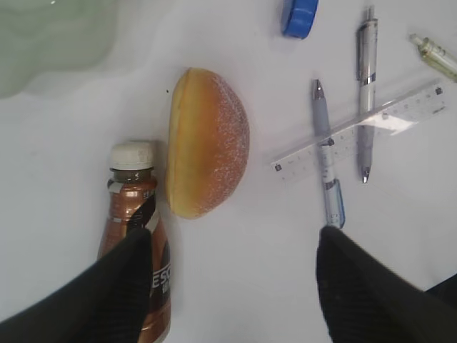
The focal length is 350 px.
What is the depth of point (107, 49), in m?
0.284
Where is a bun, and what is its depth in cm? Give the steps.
Position in the image: (208, 143)
Edges: (204, 213), (212, 72)
Span in pixels = √((212 - 204)² + (213 - 72)²) = 141 px
True span ≈ 10.5 cm
Depth = focal length × true span / span in pixels = 350 × 10.5 / 141 = 26.1 cm
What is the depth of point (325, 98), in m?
0.303
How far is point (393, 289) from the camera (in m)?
0.080
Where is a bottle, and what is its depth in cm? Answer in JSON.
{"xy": [136, 207], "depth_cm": 26.4}
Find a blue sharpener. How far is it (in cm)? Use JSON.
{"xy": [300, 16], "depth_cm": 26.1}
